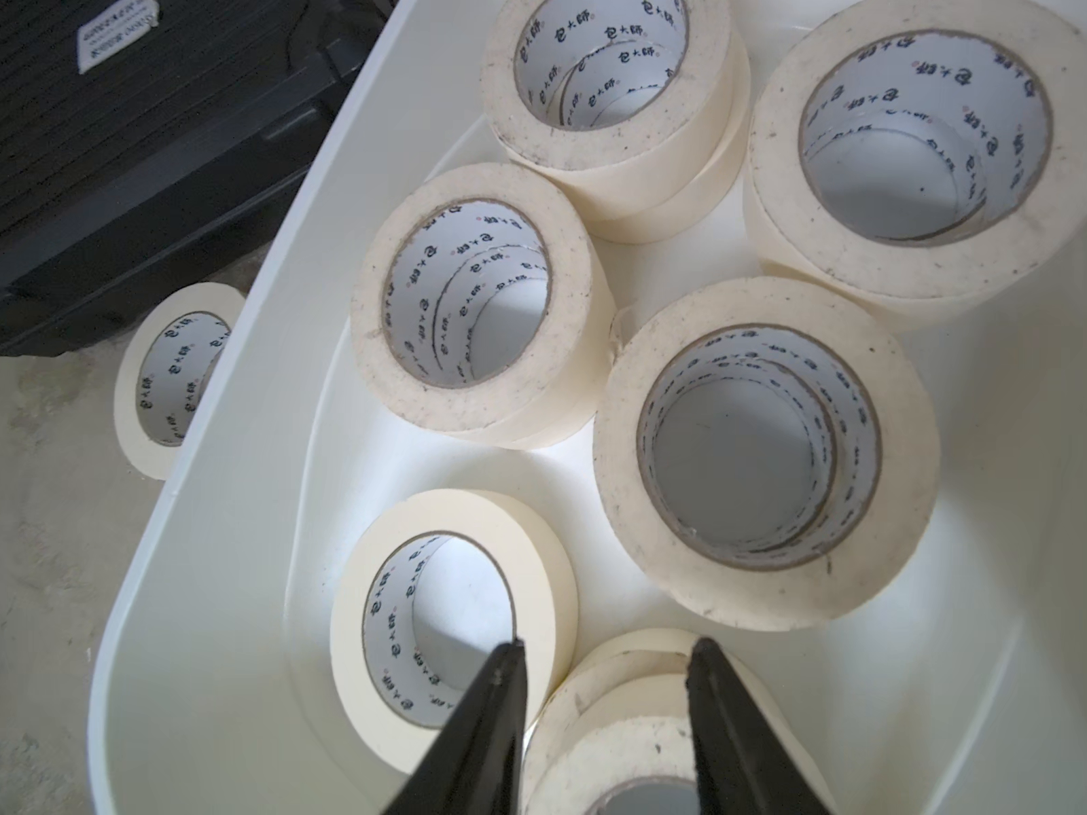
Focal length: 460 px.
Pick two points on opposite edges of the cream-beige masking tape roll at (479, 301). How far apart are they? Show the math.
Actual size ~ 11.2 cm
Opposite edges: (451, 435), (528, 169)
Size in pixels = sqrt((528 - 451)**2 + (435 - 169)**2) = 277 px
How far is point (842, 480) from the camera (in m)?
0.178
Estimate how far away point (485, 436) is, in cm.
19.5
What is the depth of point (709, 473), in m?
0.231
